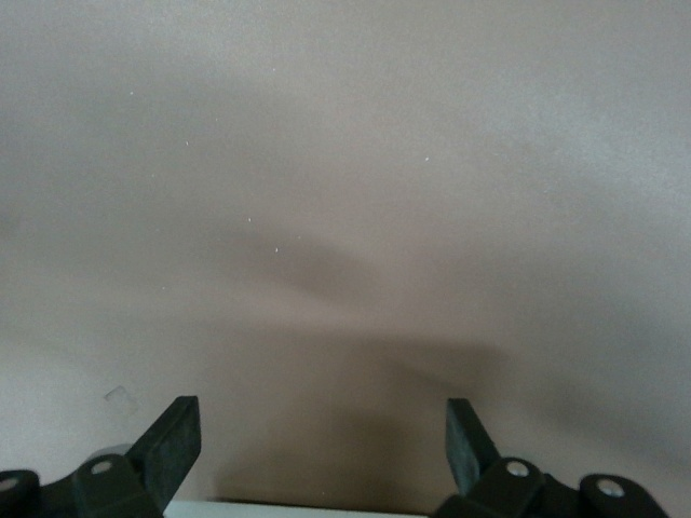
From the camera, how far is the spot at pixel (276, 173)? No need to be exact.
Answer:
26cm
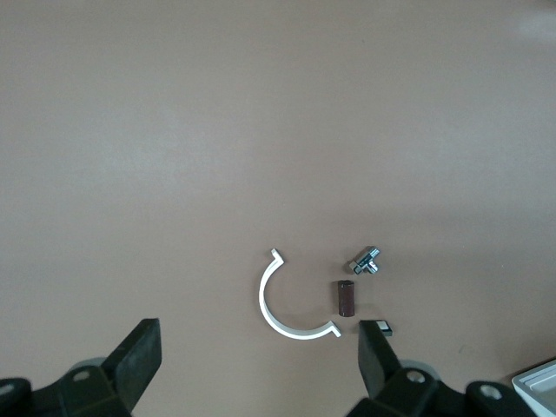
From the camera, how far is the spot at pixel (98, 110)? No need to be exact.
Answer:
59cm
